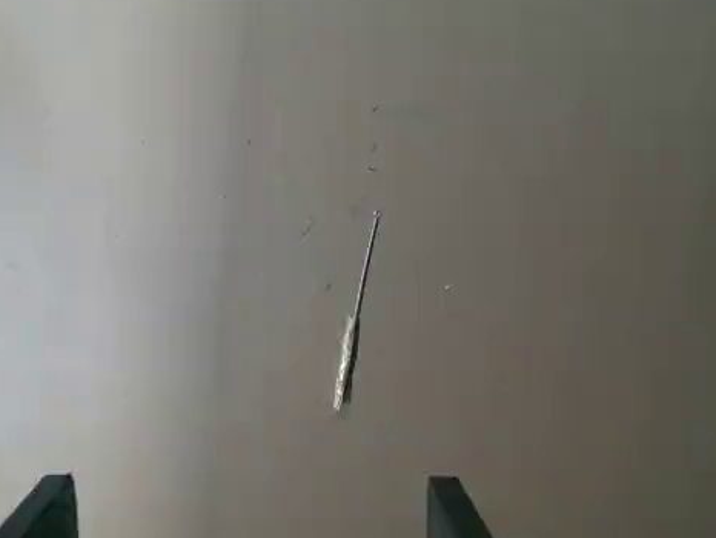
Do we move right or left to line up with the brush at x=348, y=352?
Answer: right
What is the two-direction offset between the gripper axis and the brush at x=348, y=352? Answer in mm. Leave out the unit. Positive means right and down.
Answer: (64, 71)
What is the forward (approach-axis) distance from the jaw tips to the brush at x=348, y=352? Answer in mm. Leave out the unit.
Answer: 422
